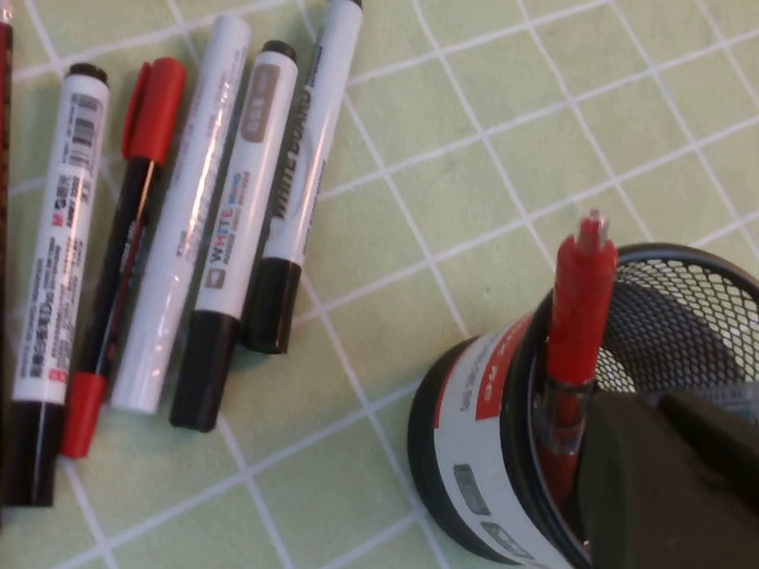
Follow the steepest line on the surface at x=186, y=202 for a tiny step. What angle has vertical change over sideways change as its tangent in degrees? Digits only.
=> 3
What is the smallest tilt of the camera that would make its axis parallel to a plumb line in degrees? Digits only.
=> 22
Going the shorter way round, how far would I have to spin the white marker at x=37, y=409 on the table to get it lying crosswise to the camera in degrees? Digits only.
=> 89
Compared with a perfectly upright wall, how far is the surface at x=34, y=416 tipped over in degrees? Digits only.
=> 88
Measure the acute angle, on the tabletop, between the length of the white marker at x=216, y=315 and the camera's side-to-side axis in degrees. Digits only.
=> 80
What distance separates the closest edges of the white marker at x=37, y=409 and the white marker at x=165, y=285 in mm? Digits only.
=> 13
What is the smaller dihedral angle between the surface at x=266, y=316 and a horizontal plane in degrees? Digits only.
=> 9
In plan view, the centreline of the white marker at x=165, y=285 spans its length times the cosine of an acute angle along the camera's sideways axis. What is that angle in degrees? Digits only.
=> 81
